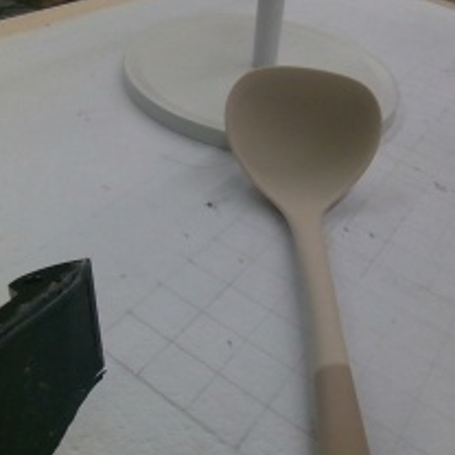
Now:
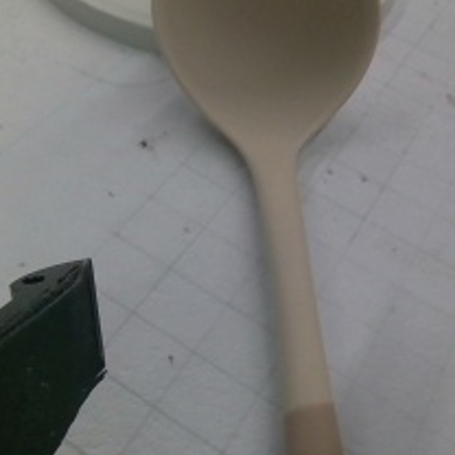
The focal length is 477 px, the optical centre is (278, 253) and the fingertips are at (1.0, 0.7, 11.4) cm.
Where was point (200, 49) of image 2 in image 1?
[255, 141]
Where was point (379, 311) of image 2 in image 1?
[384, 322]
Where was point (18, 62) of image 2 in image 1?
[121, 149]
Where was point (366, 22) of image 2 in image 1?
[371, 127]
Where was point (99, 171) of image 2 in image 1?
[178, 220]
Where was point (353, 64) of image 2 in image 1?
[364, 151]
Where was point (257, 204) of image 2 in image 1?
[292, 245]
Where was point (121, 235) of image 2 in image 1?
[194, 261]
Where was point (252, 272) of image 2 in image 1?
[289, 290]
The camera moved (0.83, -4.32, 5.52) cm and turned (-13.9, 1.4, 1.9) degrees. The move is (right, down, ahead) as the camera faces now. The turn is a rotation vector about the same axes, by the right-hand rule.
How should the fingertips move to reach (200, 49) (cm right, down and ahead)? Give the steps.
Match in image 1: (255, 141)
Lens distortion: small
With the camera's turn undone = (255, 141) rotated by (13.9, -1.4, -1.9) degrees = (234, 10)
Shift in y = 10 - 49 = -39 px
Pixels from centre = 10 - 253 = -243 px
Depth = (focal length · move down - pixels from centre · move ahead) / shift = (477 · (-4.32) - (-243) · 5.52) / (-39) = (-2060.64 - (-1341.36)) / (-39) = -719.28 / (-39) = 18.4 cm
Right of the camera = (x - centre x) · depth / focal length = (200 - 278) · 18.4 / 477 = -3.0 cm
Down from the camera = (y - centre y) · depth / focal length = (49 - 253) · 18.4 / 477 = -7.9 cm
Offset = (right, down, depth) - fingertips = (-3.0, -7.9, 18.4) - (1.0, 0.7, 11.4) = (-4.0, -8.6, 7.0) cm
Between the fingers? no
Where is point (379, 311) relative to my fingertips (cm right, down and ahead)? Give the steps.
Match in image 1: (384, 322)
Lens distortion: small
With the camera's turn undone = (384, 322) rotated by (13.9, -1.4, -1.9) degrees = (372, 202)
Shift in y = 202 - 311 = -109 px
Pixels from centre = 202 - 253 = -51 px
Depth = (focal length · move down - pixels from centre · move ahead) / shift = (477 · (-4.32) - (-51) · 5.52) / (-109) = (-2060.64 - (-281.52)) / (-109) = -1779.12 / (-109) = 16.3 cm
Right of the camera = (x - centre x) · depth / focal length = (379 - 278) · 16.3 / 477 = 3.5 cm
Down from the camera = (y - centre y) · depth / focal length = (311 - 253) · 16.3 / 477 = 2.0 cm
Offset = (right, down, depth) - fingertips = (3.5, 2.0, 16.3) - (1.0, 0.7, 11.4) = (2.5, 1.3, 4.9) cm
Between the fingers? no
